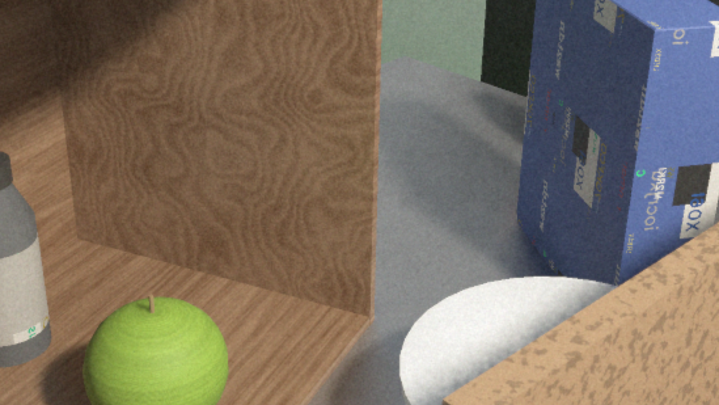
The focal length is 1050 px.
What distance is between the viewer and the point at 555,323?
0.622 m

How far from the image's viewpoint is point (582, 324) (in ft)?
0.981

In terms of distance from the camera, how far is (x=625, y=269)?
0.636 metres

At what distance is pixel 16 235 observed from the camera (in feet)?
1.954

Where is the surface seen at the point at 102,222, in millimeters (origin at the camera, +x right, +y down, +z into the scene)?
(-179, 14, 742)

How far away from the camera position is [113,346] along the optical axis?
1.777 ft

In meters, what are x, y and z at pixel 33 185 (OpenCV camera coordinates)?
(-0.216, -0.011, 0.703)

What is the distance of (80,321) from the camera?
2.196ft

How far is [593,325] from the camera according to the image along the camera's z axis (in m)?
0.298

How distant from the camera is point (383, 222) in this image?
2.630 ft

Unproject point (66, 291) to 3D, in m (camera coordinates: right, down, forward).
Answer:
(-0.193, 0.058, 0.699)

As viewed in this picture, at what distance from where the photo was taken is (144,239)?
73.2 centimetres
